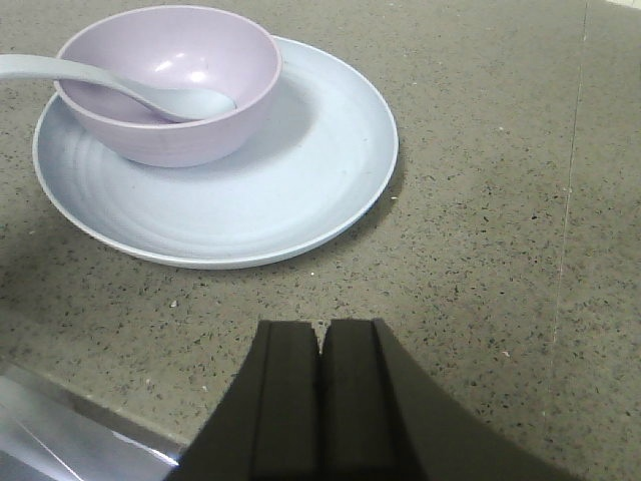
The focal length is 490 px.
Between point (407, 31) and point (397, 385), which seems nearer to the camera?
point (397, 385)

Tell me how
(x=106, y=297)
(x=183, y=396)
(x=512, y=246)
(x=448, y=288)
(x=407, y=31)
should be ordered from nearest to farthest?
1. (x=183, y=396)
2. (x=106, y=297)
3. (x=448, y=288)
4. (x=512, y=246)
5. (x=407, y=31)

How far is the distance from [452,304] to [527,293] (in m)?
0.047

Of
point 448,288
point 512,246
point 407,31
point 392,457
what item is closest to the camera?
point 392,457

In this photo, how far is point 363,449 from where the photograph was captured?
0.073 meters

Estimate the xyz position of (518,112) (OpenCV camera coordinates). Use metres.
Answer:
(0.159, -0.089, 0.402)

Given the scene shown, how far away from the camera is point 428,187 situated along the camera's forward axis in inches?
13.17

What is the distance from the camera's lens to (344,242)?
296 mm

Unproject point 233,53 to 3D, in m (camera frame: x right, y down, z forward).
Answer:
(-0.061, -0.120, 0.351)

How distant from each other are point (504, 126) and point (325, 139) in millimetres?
145

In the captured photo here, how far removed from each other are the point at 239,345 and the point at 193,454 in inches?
7.29

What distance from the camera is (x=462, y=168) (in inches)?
13.80

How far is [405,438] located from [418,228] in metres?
0.247

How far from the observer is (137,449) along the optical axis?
222 mm

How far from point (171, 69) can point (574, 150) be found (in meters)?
0.305

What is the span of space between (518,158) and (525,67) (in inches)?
5.24

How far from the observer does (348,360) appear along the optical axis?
0.094 metres

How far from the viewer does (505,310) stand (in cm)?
27.8

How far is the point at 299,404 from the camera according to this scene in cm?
7.9

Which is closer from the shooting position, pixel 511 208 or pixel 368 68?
pixel 511 208

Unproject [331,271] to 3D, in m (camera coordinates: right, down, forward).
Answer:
(0.006, 0.027, 0.282)

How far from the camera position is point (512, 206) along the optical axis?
1.084 ft

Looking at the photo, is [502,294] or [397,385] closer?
[397,385]
